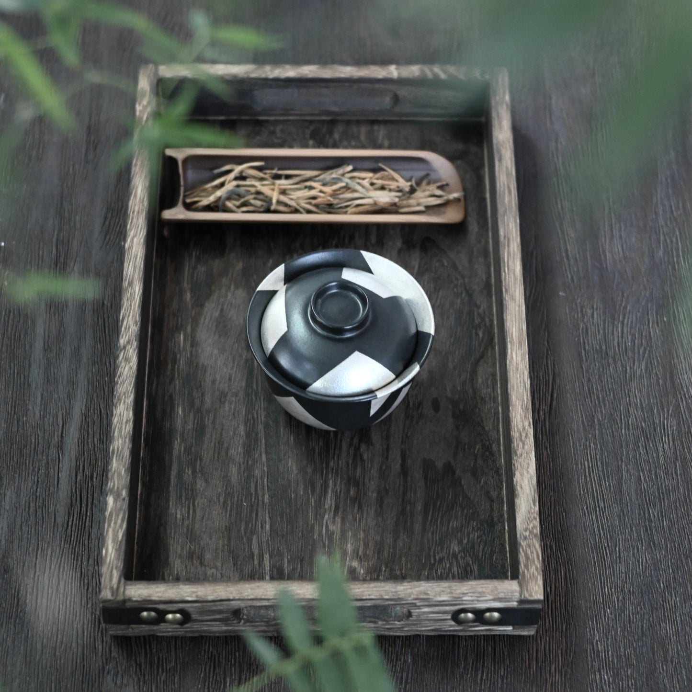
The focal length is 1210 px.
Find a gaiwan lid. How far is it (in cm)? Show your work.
Pixel: (338, 332)
Opposite edges: (261, 325), (416, 339)
Span in the image = √((416 − 261)² + (339 − 325)²) = 156 px
Physical span ≈ 8.0 cm
Depth = focal length × physical span / span in the image = 1210 × 8.0 / 156 = 62.1 cm
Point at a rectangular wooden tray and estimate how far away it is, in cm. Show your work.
Pixel: (292, 476)
Opposite edges: (271, 629), (367, 69)
Span in the image = √((367 − 271)² + (629 − 69)²) = 568 px
Physical span ≈ 31.8 cm
Depth = focal length × physical span / span in the image = 1210 × 31.8 / 568 = 67.7 cm
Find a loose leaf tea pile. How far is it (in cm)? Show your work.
Pixel: (315, 192)
Opposite edges: (191, 190), (463, 194)
Span in the image = √((463 − 191)² + (194 − 190)²) = 272 px
Physical span ≈ 16.4 cm
Depth = focal length × physical span / span in the image = 1210 × 16.4 / 272 = 73.0 cm
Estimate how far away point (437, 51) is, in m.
0.816
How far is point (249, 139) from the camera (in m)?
0.765
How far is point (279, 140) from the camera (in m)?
0.767
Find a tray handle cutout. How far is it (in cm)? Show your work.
Pixel: (324, 99)
Opposite edges: (250, 99), (398, 99)
Span in the image = 398 − 250 = 148 px
Physical span ≈ 9.3 cm
Depth = focal length × physical span / span in the image = 1210 × 9.3 / 148 = 76.0 cm
